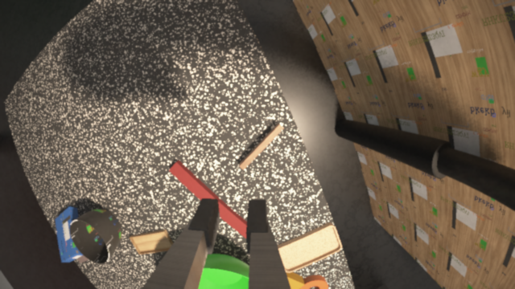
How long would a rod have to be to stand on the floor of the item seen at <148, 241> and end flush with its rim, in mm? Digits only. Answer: 8
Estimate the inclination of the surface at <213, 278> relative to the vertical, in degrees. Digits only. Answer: 88
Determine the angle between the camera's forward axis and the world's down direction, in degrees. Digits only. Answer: 11
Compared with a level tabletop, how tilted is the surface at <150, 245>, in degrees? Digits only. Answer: 0
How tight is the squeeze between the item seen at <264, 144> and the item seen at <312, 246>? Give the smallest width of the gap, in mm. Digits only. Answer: 181
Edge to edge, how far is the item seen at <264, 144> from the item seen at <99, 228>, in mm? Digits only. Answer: 294
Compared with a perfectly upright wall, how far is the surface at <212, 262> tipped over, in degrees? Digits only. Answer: 13
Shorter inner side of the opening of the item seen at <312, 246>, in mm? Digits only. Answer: 71
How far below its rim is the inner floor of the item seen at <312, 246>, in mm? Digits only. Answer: 10
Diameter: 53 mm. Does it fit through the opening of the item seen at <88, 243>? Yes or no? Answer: yes
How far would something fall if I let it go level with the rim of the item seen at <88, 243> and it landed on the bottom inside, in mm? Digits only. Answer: 75
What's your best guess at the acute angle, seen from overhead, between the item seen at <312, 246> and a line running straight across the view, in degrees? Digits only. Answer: 25
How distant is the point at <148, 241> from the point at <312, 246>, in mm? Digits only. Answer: 349
